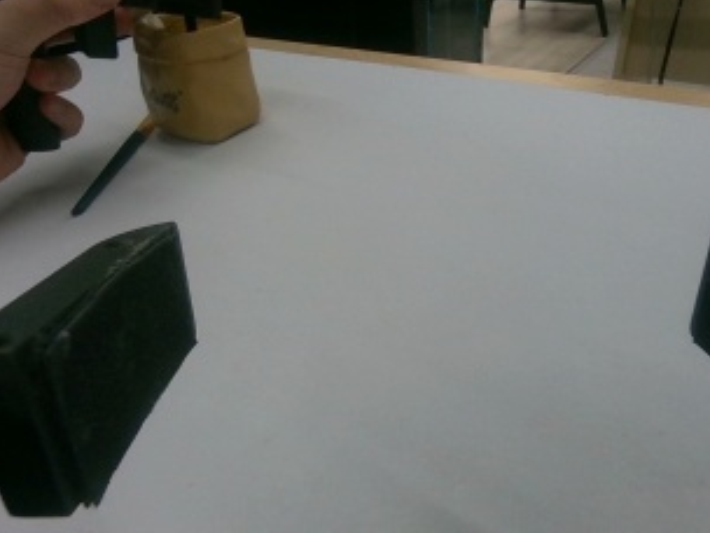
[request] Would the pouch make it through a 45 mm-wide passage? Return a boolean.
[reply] false
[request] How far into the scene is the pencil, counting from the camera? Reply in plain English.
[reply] 357 mm.
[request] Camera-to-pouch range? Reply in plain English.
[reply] Depth: 336 mm.
